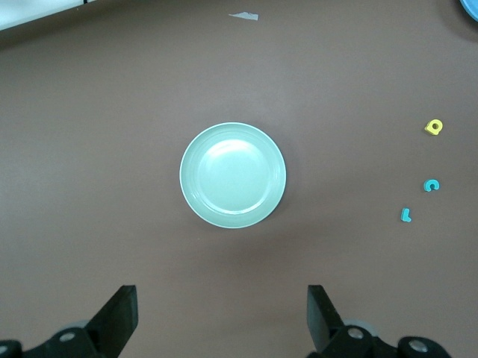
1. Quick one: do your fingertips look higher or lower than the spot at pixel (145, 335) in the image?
higher
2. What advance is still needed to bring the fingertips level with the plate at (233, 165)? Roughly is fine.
40 cm
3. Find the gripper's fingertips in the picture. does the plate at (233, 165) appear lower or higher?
higher
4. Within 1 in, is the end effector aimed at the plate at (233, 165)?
no
